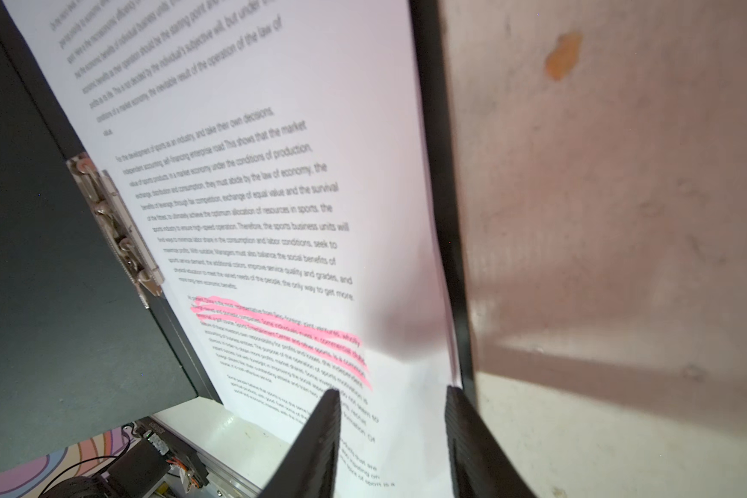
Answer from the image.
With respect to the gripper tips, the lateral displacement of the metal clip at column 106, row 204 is 17.1 cm left.
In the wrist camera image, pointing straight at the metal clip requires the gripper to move up.
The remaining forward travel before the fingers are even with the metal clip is 10.6 cm.
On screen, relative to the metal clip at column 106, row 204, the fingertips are lower.
